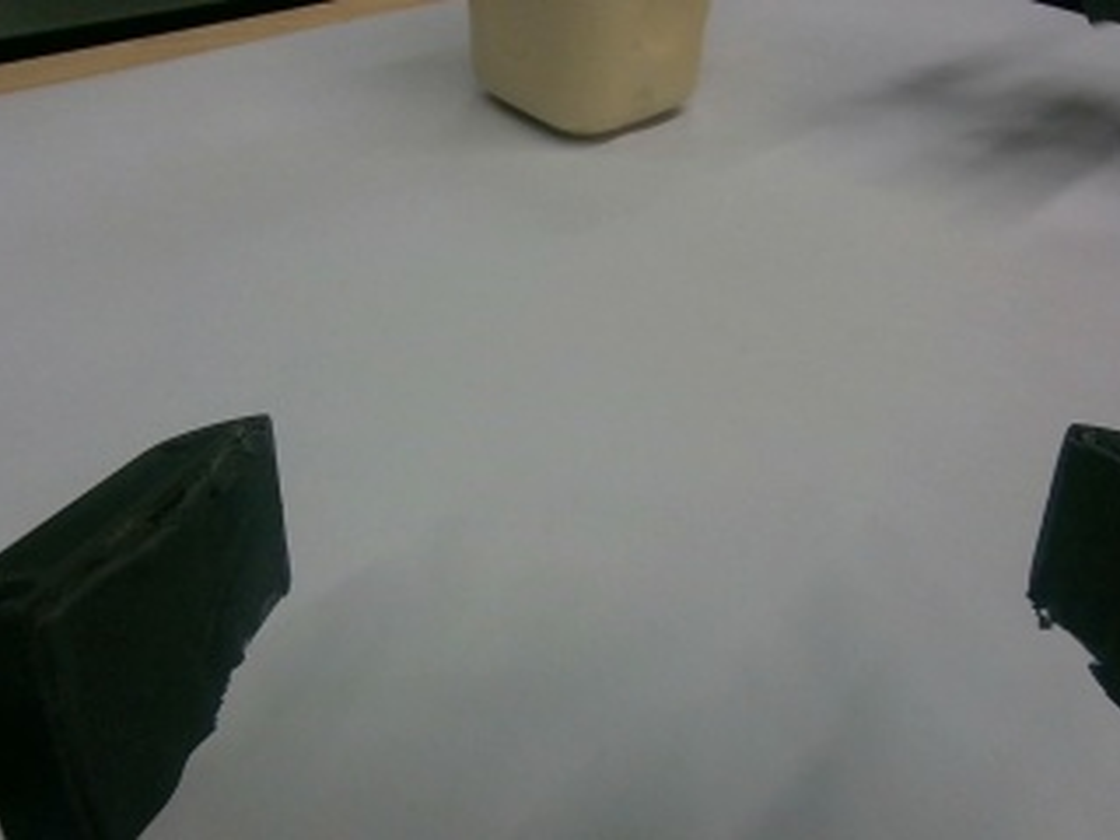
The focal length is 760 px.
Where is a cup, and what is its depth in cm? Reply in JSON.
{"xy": [593, 57], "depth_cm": 29.5}
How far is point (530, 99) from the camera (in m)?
0.32
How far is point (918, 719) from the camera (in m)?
0.15
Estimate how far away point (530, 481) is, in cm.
19.0
